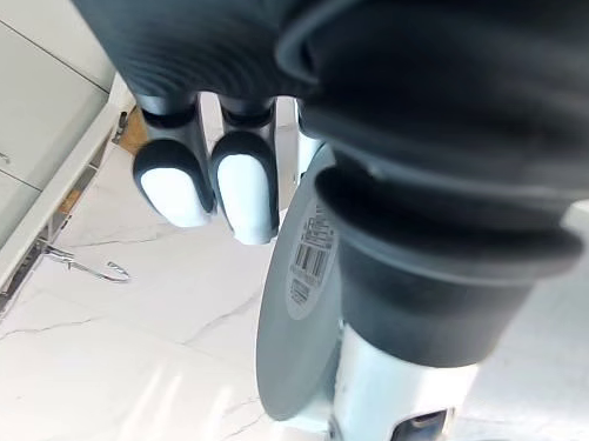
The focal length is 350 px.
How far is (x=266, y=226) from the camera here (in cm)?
13.2

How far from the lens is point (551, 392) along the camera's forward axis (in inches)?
3.61

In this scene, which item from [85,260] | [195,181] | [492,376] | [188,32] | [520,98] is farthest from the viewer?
[85,260]

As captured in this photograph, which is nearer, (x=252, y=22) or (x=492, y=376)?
(x=252, y=22)

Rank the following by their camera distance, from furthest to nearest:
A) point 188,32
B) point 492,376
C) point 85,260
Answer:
point 85,260 → point 492,376 → point 188,32

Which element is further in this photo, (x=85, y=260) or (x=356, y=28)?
(x=85, y=260)

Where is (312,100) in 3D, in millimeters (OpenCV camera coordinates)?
(3, -20, 61)

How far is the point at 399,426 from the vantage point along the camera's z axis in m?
0.077

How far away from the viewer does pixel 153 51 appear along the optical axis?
0.074m

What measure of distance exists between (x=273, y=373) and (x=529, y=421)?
7.9 centimetres

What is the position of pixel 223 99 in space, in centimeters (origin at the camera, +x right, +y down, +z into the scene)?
(-2.0, -3.5, 10.8)

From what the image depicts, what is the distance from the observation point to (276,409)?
11.2 centimetres

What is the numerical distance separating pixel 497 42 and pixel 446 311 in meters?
0.042

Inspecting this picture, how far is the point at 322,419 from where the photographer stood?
98 mm

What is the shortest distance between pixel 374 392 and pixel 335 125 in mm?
56

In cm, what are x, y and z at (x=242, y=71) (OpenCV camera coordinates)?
(-1.0, -3.0, 7.4)

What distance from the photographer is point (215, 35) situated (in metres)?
0.068

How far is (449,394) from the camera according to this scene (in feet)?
0.243

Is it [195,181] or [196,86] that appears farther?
[195,181]

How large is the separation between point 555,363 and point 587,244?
0.036 metres

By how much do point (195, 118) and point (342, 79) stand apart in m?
0.071

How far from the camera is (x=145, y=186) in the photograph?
0.385 ft

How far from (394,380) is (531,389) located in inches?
2.00
